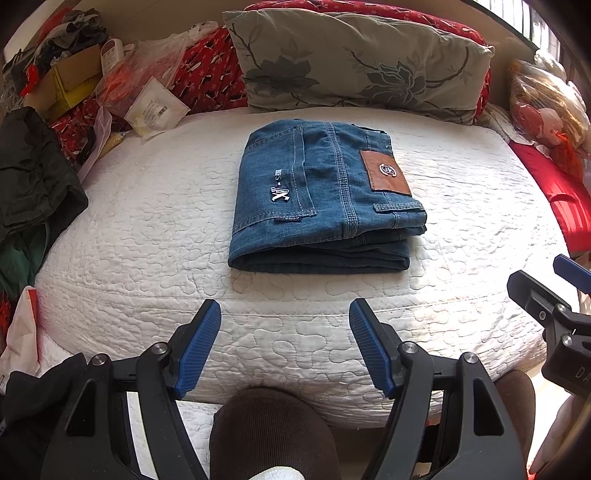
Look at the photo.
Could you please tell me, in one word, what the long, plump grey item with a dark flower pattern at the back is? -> Pillow
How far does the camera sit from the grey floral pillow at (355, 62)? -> about 35.5 centimetres
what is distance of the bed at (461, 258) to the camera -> about 22.2 centimetres
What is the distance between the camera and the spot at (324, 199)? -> about 22.5 centimetres
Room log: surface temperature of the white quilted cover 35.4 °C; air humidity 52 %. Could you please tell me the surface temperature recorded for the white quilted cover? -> The recorded surface temperature of the white quilted cover is 35.4 °C.
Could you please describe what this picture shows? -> A folded blue denim item lies on a white quilted cover, with a floral pillow behind it, assorted fabrics and bags around the sides, and black gripper arms with blue pads in the foreground.
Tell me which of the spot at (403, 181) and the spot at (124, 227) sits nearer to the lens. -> the spot at (403, 181)
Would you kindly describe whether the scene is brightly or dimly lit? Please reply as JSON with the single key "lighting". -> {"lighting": "bright"}
